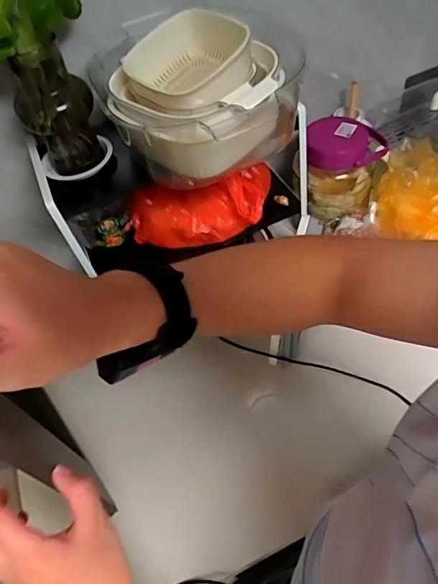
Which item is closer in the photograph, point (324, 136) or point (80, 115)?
point (80, 115)

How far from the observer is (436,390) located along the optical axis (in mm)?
348

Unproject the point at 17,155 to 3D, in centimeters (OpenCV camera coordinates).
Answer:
(-34.0, -23.1, 74.3)

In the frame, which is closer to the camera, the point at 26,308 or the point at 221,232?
the point at 26,308

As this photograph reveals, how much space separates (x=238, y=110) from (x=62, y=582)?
497 mm

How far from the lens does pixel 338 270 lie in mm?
383

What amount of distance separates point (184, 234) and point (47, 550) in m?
0.513

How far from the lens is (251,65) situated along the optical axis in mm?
593

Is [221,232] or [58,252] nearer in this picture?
[221,232]

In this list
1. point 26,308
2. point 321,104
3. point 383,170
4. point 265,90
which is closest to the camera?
point 26,308

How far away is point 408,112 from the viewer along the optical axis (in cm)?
99.3

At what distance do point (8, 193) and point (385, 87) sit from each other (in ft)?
2.668

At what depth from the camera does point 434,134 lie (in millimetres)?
942

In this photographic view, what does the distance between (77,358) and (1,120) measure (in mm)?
585

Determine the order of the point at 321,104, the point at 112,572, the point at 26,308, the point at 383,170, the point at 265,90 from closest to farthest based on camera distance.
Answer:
the point at 26,308, the point at 112,572, the point at 265,90, the point at 383,170, the point at 321,104

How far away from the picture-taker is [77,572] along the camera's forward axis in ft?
1.088

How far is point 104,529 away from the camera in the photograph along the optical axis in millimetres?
353

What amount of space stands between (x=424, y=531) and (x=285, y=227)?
756mm

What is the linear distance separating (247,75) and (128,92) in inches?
6.38

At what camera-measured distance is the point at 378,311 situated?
380mm

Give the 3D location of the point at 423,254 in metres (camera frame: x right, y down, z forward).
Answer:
(0.173, -0.032, 0.373)

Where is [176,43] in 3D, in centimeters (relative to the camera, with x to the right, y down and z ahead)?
(-6.2, -36.6, 64.7)

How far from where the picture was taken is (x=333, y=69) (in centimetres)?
88.5
